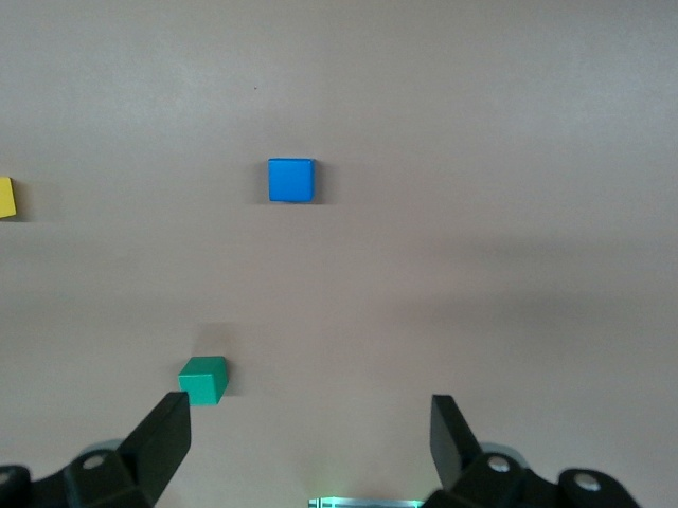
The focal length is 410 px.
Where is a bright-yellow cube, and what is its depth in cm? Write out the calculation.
Location: (7, 206)
Edges: (8, 178), (8, 216)
Size in the image = 216 − 178 = 38 px
Real size ≈ 5.0 cm
Depth = focal length × real size / size in the image = 410 × 5.0 / 38 = 53.9 cm
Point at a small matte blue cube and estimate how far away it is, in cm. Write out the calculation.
Location: (290, 175)
Edges: (269, 180), (314, 180)
Size in the image = 314 − 269 = 45 px
Real size ≈ 5.2 cm
Depth = focal length × real size / size in the image = 410 × 5.2 / 45 = 47.4 cm
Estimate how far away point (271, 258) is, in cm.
55.7
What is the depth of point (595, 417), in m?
0.609
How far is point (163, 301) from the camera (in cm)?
57.6
